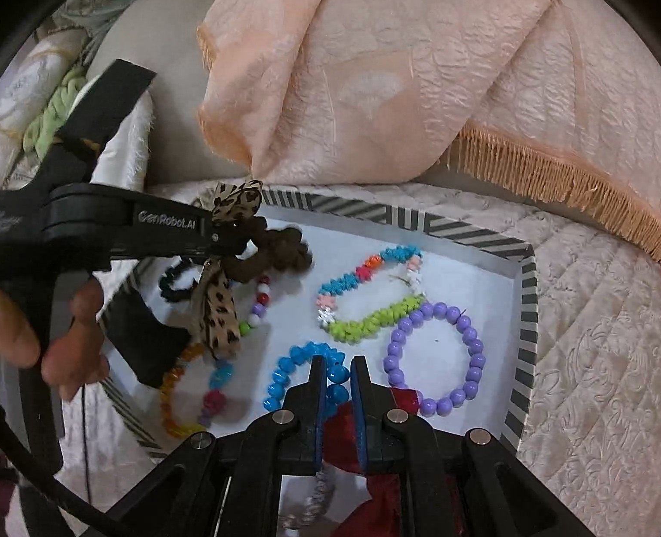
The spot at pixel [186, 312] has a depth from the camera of 210mm.
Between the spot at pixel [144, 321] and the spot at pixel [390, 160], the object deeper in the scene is the spot at pixel [390, 160].
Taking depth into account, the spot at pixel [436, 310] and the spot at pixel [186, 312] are 203mm apart.
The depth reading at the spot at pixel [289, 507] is 103mm.
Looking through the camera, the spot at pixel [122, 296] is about 198mm away.
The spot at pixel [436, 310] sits 163mm from the camera.
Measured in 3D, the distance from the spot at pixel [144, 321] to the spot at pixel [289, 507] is 174mm.
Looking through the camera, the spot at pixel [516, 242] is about 151mm away.
